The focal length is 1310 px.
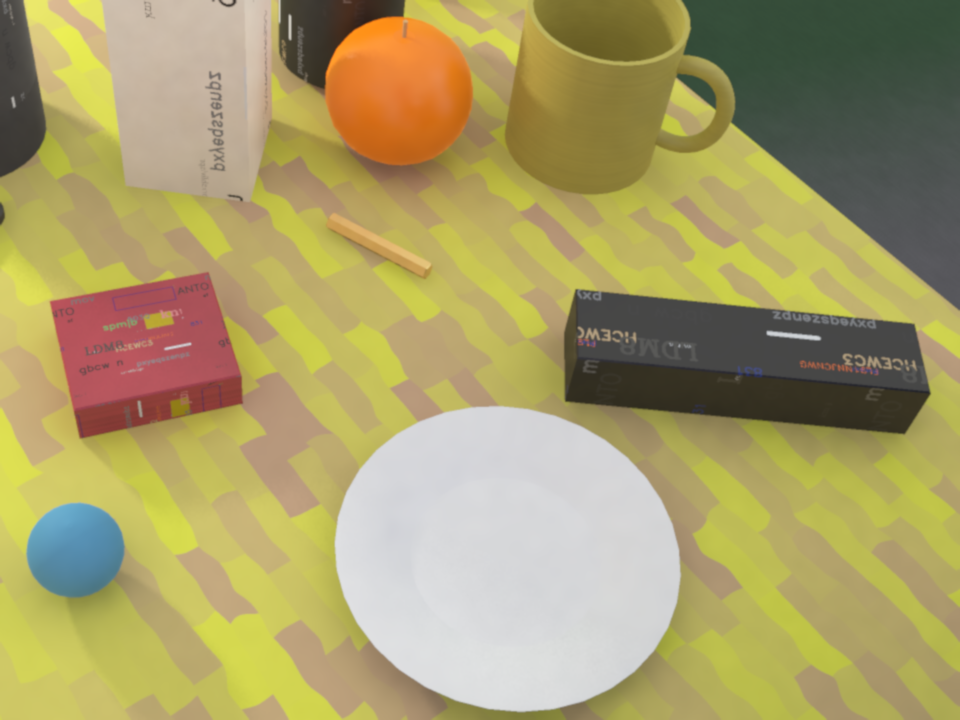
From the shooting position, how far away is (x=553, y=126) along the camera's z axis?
2.375 feet

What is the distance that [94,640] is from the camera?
551mm

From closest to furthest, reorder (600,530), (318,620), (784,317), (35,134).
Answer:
1. (318,620)
2. (600,530)
3. (784,317)
4. (35,134)

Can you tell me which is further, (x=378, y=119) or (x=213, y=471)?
(x=378, y=119)

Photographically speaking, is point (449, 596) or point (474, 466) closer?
point (449, 596)

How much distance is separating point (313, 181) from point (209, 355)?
6.10 inches

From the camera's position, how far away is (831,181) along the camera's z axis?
2.10 m

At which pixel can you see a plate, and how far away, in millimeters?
(507, 558), 594 millimeters

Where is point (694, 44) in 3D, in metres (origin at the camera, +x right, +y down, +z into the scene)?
(0.376, -0.553, 2.288)

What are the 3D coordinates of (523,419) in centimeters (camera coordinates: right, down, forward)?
(2.1, 2.9, 63.2)

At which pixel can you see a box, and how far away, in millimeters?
(743, 362), 641 millimeters

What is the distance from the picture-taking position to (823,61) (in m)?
2.30

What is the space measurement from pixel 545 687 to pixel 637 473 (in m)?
0.12

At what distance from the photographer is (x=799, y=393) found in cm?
64.7

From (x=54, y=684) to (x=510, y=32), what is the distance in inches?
19.64

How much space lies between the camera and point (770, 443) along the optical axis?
0.66 m

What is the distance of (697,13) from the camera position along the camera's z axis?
2345 mm

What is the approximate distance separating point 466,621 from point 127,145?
1.034ft

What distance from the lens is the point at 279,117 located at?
30.14 inches
